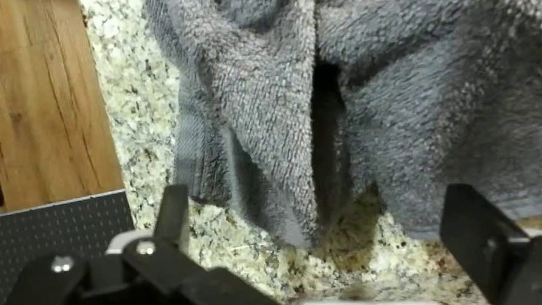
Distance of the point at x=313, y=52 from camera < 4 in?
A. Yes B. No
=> B
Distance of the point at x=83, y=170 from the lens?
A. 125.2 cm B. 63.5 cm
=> A
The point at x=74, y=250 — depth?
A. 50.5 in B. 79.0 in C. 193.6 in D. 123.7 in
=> A
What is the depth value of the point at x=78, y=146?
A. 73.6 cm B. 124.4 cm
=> B
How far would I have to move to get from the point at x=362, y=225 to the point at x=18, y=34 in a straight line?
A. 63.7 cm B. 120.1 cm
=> B
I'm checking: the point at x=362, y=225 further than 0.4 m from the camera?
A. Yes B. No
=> B
